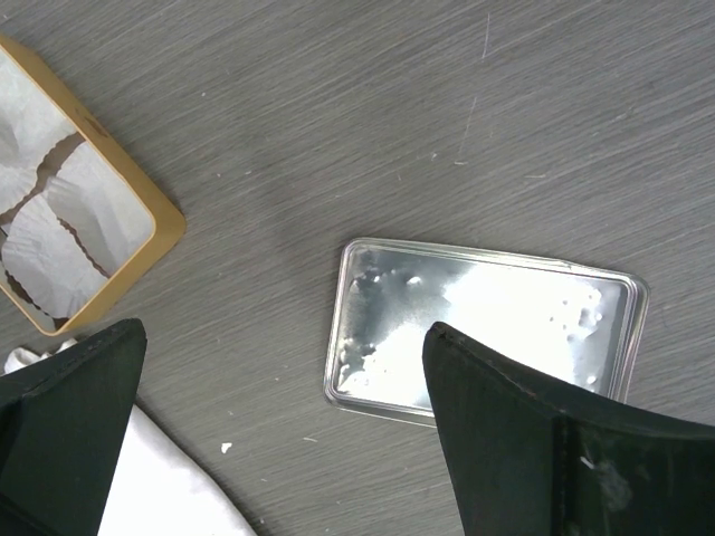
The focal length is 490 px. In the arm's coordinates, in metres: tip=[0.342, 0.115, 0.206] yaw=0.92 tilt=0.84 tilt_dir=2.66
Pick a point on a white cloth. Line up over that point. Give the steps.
White cloth: at (168, 499)
Where the gripper would land: (334, 285)
Error right in the picture ≈ -0.121 m
Error up in the picture ≈ -0.159 m
Picture right, in the arm's axes = (cos(yaw), sin(yaw)) = (cos(0.92), sin(0.92)) = (0.606, 0.796)
Picture up, in the arm's axes = (-sin(yaw), cos(yaw)) = (-0.796, 0.606)
Move = error right * picture right + error up * picture up = -0.121 * (0.606, 0.796) + (-0.159) * (-0.796, 0.606) = (0.053, -0.193) m
Goal = tip + move = (0.342, 0.115) + (0.053, -0.193) = (0.395, -0.078) m
Distance to move = sqrt(0.053^2 + (-0.193)^2) = 0.200 m
Lined up before the move (within 0.02 m)? 0.200 >= 0.02, so no
